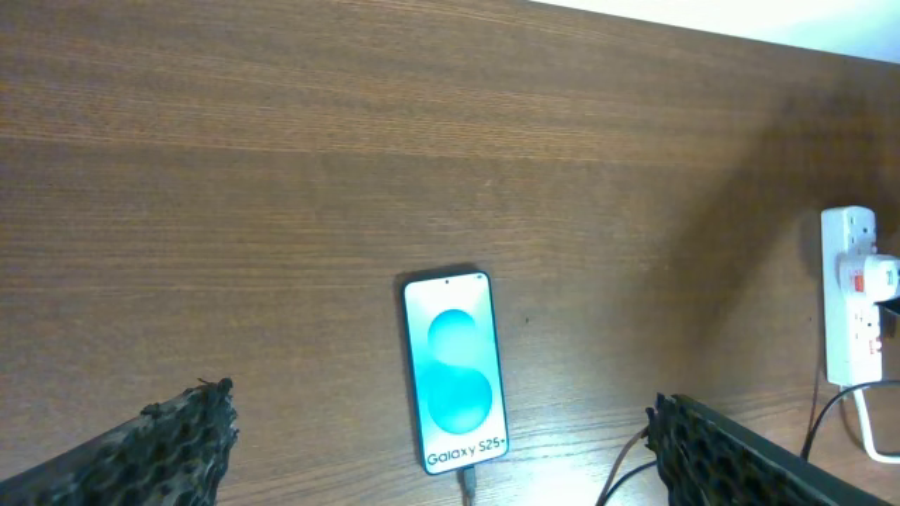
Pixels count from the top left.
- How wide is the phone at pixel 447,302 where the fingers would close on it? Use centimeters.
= 7.5
